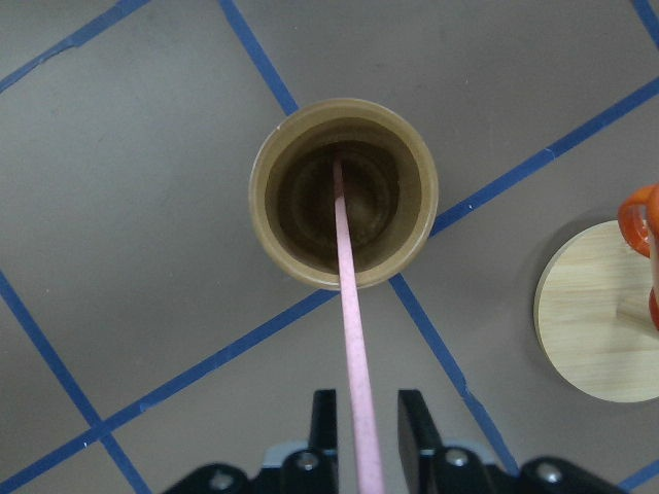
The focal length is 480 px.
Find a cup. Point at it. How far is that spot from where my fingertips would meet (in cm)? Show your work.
Where the fingertips would meet: at (367, 422), depth ≈ 16.0 cm
Cup: at (296, 146), depth ≈ 22.2 cm
Forward = object depth − fingertip depth = 22.2 − 16.0 = 6.2 cm
Right of the fingertips ≈ -2.9 cm
Down from the fingertips ≈ -10.5 cm
Total distance = √(forward² + right² + down²) = √(6.2² + (-2.9)² + (-10.5)²) = 12.5 cm
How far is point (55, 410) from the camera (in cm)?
34.2
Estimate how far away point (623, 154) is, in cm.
32.6
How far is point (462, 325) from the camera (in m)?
0.335
